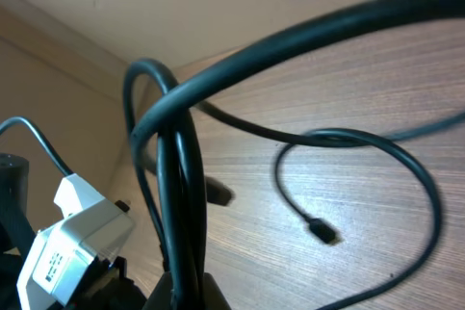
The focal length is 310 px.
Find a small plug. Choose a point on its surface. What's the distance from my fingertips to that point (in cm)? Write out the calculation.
Where the fingertips would meet: pixel (188, 287), depth ≈ 9.5 cm
Small plug: pixel (320, 227), depth ≈ 37.4 cm
Ahead = object depth - fingertip depth = 37.4 - 9.5 = 27.9 cm
Right of the fingertips ≈ 15.7 cm
Down from the fingertips ≈ 3.2 cm
Straight-line distance = sqrt(ahead^2 + right^2 + down^2) = sqrt(27.9^2 + 15.7^2 + 3.2^2) = 32.2 cm
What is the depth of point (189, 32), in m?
0.642
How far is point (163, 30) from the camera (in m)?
0.667
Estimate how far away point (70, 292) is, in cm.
15.2
